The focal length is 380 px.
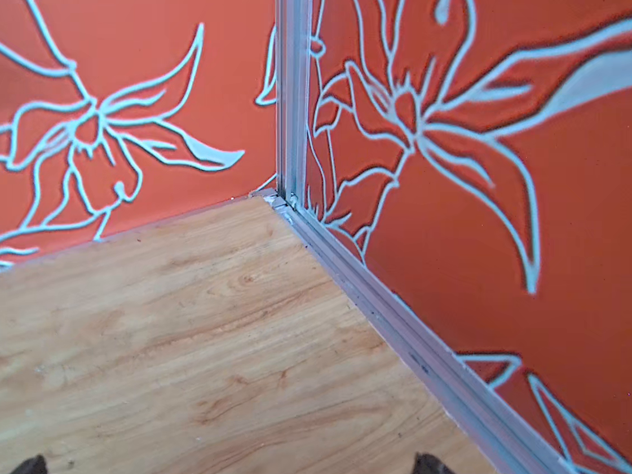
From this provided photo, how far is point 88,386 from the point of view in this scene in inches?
11.84

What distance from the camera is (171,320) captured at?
367 millimetres

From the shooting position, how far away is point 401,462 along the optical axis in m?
0.286

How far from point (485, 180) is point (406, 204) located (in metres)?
0.092

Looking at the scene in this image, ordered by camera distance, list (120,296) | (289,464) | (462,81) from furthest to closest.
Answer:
(120,296), (462,81), (289,464)

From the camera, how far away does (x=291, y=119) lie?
0.553m

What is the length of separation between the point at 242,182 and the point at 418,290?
0.292 meters

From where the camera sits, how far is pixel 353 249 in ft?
1.760

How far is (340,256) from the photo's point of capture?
540 mm

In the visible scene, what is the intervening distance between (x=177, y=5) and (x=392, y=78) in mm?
254

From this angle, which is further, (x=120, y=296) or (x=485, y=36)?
(x=120, y=296)

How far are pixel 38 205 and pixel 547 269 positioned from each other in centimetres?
53.7

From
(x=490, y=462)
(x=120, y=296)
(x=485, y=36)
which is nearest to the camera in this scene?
(x=490, y=462)

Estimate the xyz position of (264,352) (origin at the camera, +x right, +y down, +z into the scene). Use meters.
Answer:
(-0.050, 0.101, 0.348)

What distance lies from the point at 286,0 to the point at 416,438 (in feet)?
1.526

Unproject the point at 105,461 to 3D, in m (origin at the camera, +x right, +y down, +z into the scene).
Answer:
(-0.160, 0.162, 0.255)

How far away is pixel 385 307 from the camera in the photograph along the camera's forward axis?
18.29 inches

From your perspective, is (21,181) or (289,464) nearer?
(289,464)

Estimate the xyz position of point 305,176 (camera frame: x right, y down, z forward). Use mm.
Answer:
(-21, -87, 600)

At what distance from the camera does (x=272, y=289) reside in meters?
0.413

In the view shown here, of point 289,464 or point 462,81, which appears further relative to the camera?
point 462,81

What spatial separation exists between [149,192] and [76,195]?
0.097m

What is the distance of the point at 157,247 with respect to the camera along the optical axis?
455 mm
